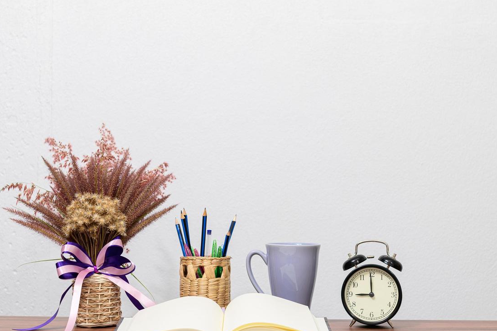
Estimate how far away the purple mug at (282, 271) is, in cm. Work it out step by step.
Edge pixels: (246, 270), (317, 270)
Actual size across the view ≈ 13.0 cm
Size in the image = 317 − 246 = 71 px
Focal length ≈ 520 px
Depth = focal length × actual size ÷ size in the image = 520 × 13.0 ÷ 71 = 95.2 cm
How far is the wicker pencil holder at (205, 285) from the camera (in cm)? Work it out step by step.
Edge pixels: (179, 282), (230, 282)
Actual size across the view ≈ 9.4 cm
Size in the image = 230 − 179 = 51 px
Depth = focal length × actual size ÷ size in the image = 520 × 9.4 ÷ 51 = 95.8 cm
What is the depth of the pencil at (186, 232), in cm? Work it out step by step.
Edge pixels: (184, 208), (189, 250)
Actual size across the view ≈ 8.0 cm
Size in the image = √((189 − 184)² + (250 − 208)²) = 42 px
Depth = focal length × actual size ÷ size in the image = 520 × 8.0 ÷ 42 = 99.0 cm
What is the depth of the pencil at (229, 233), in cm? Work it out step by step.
Edge pixels: (234, 216), (222, 257)
Actual size across the view ≈ 8.0 cm
Size in the image = √((234 − 222)² + (257 − 216)²) = 43 px
Depth = focal length × actual size ÷ size in the image = 520 × 8.0 ÷ 43 = 96.7 cm
